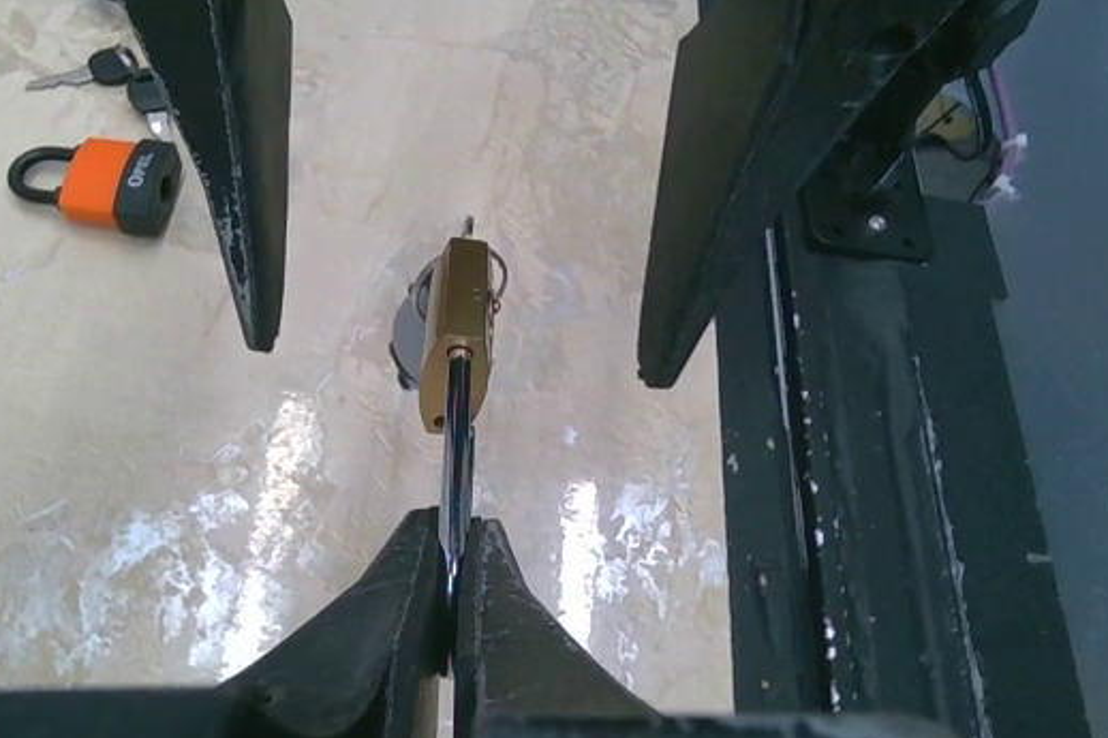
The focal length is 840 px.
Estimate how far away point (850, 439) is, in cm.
38.8
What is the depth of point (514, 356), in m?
0.384
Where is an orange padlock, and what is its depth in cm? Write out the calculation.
Pixel: (118, 187)
Edge pixels: (9, 188), (178, 188)
Apparent size = 178 − 9 = 169 px
Physical size ≈ 7.4 cm
Depth = focal length × physical size / apparent size = 840 × 7.4 / 169 = 36.8 cm
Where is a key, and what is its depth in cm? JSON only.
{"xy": [110, 65], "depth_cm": 41.5}
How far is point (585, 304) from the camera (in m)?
0.404
